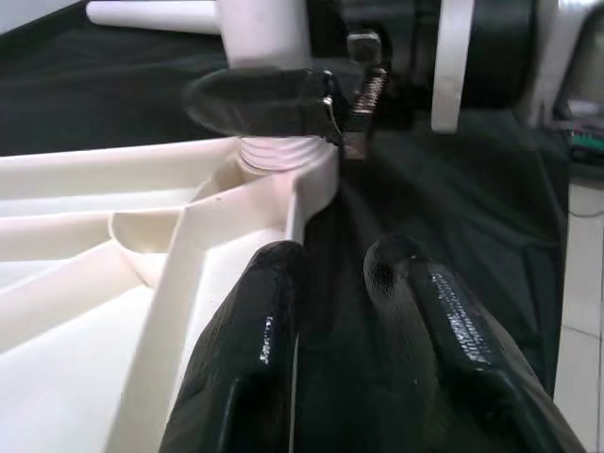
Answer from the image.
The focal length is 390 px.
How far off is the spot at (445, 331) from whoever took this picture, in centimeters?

6.2 centimeters.

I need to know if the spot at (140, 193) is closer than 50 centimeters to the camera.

Yes.

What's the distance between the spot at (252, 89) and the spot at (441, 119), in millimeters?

65 millimeters.

